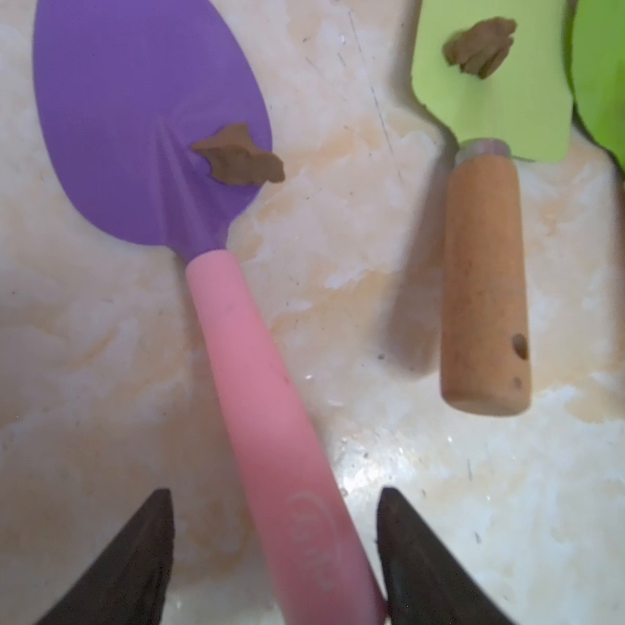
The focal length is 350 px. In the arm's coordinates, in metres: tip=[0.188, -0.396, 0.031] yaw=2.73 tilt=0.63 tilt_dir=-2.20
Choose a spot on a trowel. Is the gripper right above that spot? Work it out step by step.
Trowel: at (217, 282)
Where the gripper would land: (272, 507)
Gap right in the image ≈ -0.016 m
Gap up in the image ≈ 0.060 m
Image right, in the arm's axes = (cos(yaw), sin(yaw)) = (cos(2.73), sin(2.73)) = (-0.916, 0.400)
Image up, in the arm's axes = (-sin(yaw), cos(yaw)) = (-0.400, -0.916)
Move = gap right × image right + gap up × image up = -0.016 × (-0.916, 0.400) + 0.060 × (-0.400, -0.916) = (-0.009, -0.061) m
Goal = tip + move = (0.188, -0.396) + (-0.009, -0.061) = (0.179, -0.457) m
Length of the move = √((-0.009)² + (-0.061)²) = 0.062 m
Lined up (within 0.02 m)? 0.062 ≥ 0.02, so no
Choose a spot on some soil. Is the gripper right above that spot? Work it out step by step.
Soil: at (236, 161)
Where the gripper would land: (272, 507)
Gap right in the image ≈ -0.011 m
Gap up in the image ≈ 0.099 m
Image right, in the arm's axes = (cos(yaw), sin(yaw)) = (cos(2.73), sin(2.73)) = (-0.916, 0.400)
Image up, in the arm's axes = (-sin(yaw), cos(yaw)) = (-0.400, -0.916)
Move = gap right × image right + gap up × image up = -0.011 × (-0.916, 0.400) + 0.099 × (-0.400, -0.916) = (-0.030, -0.095) m
Goal = tip + move = (0.188, -0.396) + (-0.030, -0.095) = (0.158, -0.491) m
Length of the move = √((-0.030)² + (-0.095)²) = 0.100 m
Lined up (within 0.02 m)? 0.100 ≥ 0.02, so no
